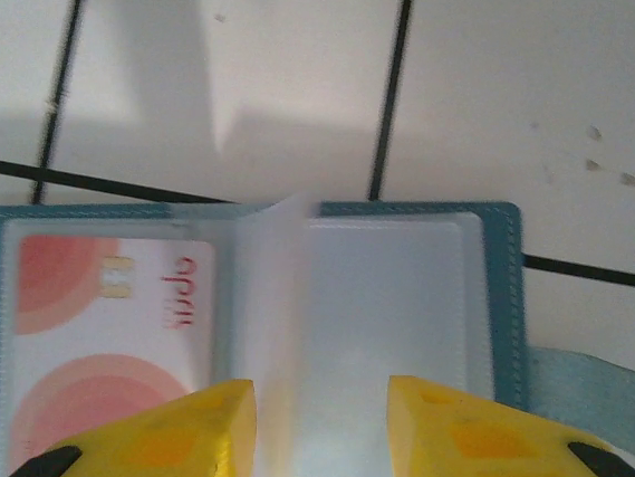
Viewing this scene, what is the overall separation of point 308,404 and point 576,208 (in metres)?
0.097

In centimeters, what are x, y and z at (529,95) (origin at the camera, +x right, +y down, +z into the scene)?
(6.4, -4.3, 13.3)

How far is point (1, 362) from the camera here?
0.400 feet

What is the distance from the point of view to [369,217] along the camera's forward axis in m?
0.128

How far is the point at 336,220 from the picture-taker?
0.416 ft

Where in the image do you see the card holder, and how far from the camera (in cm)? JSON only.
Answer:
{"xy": [503, 302], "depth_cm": 12.5}

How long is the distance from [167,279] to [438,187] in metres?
0.082

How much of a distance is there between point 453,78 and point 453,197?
36 millimetres

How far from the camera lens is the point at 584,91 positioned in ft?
0.438

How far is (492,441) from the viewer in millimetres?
71

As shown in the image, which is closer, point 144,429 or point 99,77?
point 144,429

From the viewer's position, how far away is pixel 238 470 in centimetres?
7.7

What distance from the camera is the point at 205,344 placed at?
12.0 centimetres

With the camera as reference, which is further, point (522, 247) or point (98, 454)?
point (522, 247)

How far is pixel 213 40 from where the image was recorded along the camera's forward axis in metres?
0.133

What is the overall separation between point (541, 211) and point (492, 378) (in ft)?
0.167

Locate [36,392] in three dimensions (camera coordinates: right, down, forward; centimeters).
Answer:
(-7.8, 4.3, 12.0)
